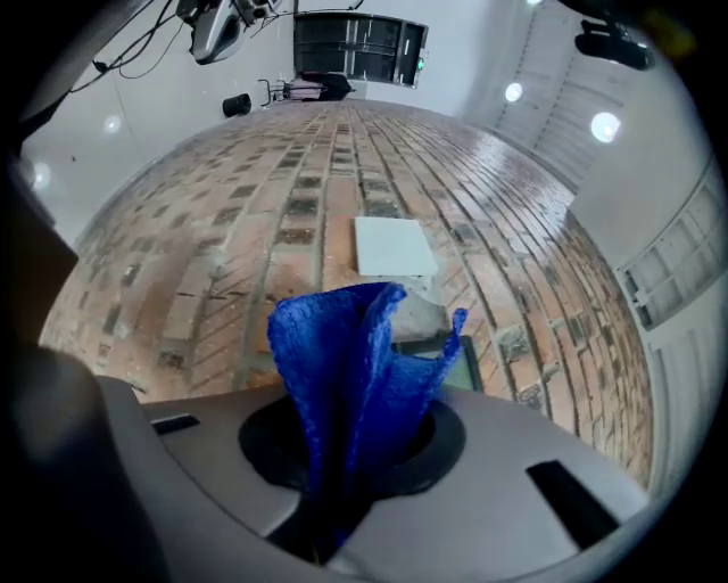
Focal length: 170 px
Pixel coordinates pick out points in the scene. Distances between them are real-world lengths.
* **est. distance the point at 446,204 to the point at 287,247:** 27.6 cm
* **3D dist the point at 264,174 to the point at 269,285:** 28.5 cm
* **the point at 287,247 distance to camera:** 18.8 cm
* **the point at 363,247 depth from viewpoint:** 18.7 cm
